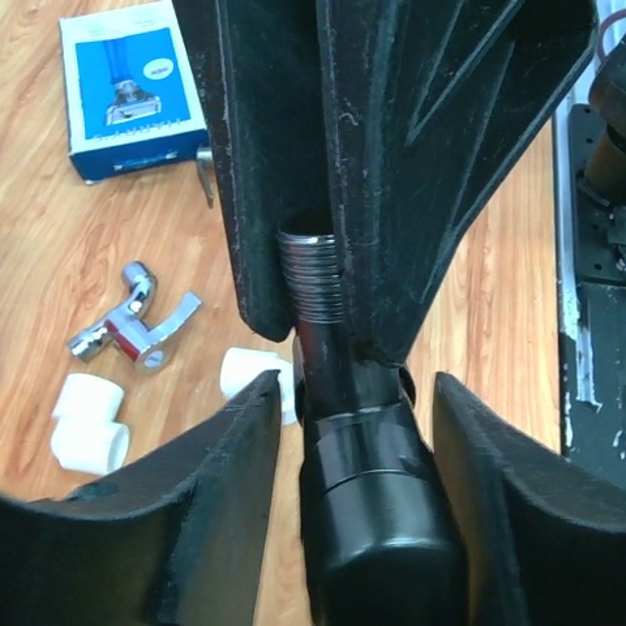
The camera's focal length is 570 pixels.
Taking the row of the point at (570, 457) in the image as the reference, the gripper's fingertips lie above it.
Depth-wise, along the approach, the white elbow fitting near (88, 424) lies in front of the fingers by 0.089 m.
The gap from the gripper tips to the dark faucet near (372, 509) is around 0.064 m.
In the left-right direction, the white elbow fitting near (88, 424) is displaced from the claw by 0.170 m left.
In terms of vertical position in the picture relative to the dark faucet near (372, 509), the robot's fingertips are further up.
